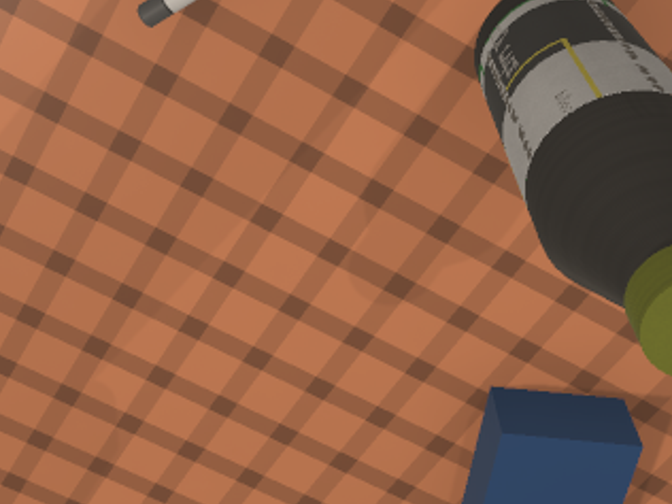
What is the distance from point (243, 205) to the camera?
0.414 metres

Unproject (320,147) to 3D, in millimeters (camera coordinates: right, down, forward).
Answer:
(-7, -41, 401)

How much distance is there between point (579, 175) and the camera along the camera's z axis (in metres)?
0.265

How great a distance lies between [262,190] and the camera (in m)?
0.411

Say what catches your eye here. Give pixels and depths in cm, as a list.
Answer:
- bottle (626, 177): 25.7 cm
- block (543, 496): 45.9 cm

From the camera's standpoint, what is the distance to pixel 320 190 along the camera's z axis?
41.1 cm

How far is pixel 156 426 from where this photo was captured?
0.476m

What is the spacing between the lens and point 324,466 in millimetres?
490

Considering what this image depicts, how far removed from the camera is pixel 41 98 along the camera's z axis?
0.387m

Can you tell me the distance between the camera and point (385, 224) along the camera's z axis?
420 mm
